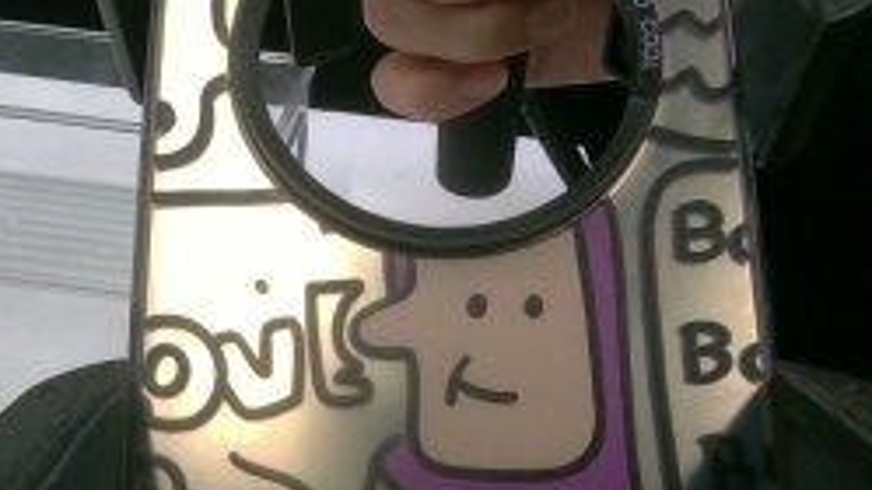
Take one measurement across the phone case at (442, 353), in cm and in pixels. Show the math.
Real span: about 6.9 cm
Opposite edges: (134, 353), (765, 353)
Apparent span = 765 - 134 = 631 px
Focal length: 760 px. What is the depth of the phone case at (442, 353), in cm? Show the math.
Depth = focal length * real span / apparent span = 760 * 6.9 / 631 = 8.3 cm
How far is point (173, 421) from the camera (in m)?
0.080
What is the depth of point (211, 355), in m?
0.082
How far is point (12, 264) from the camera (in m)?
0.300
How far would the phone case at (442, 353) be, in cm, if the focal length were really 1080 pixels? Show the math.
Depth = focal length * real span / apparent span = 1080 * 6.9 / 631 = 11.8 cm
